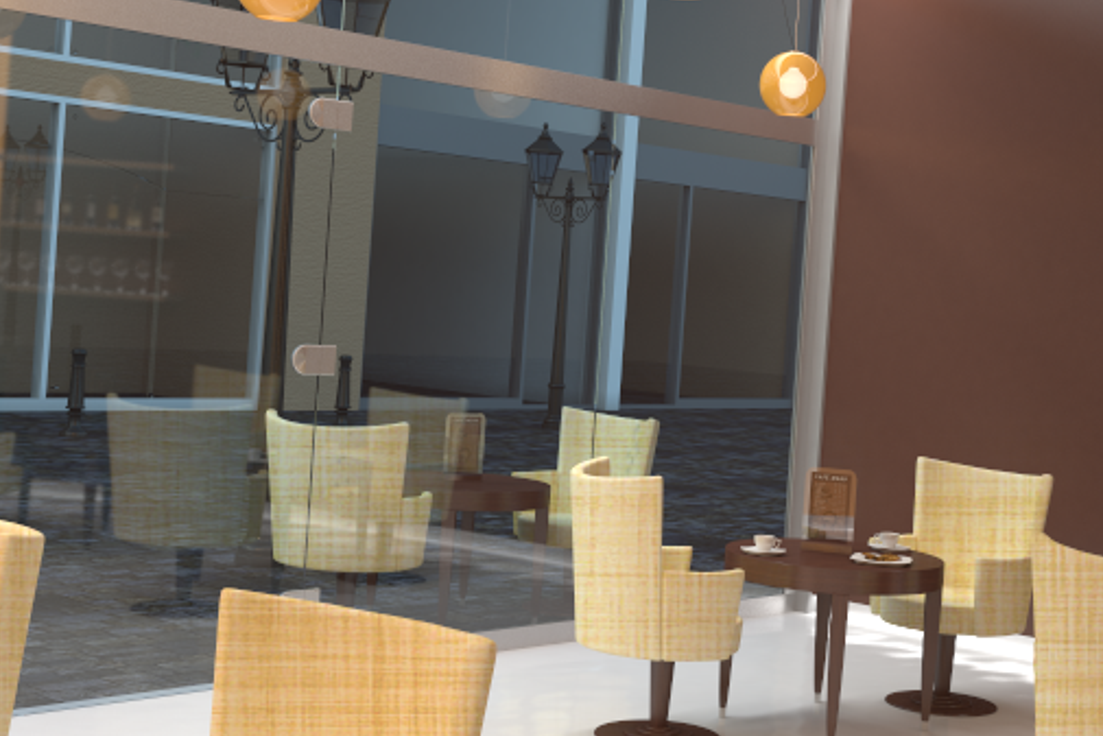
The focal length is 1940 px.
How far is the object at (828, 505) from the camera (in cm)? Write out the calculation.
Edge pixels: (832, 468), (829, 542)
True size ≈ 29.5 cm
Apparent size = √((832 − 829)² + (542 − 468)²) = 74 px
Distance from the camera = focal length × true size ÷ apparent size = 1940 × 29.5 ÷ 74 = 773.4 cm
